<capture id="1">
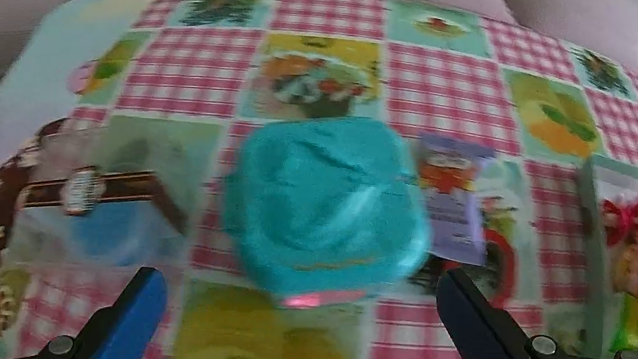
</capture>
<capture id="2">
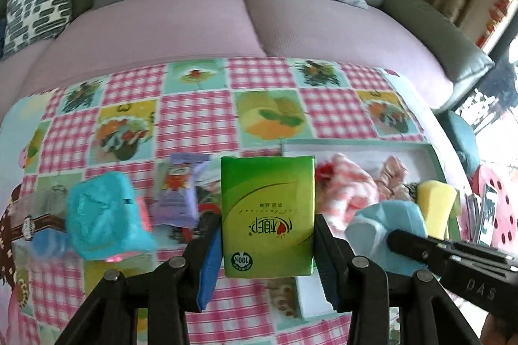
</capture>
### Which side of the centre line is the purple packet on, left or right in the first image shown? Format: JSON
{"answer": "right"}

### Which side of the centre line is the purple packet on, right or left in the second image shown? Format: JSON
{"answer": "left"}

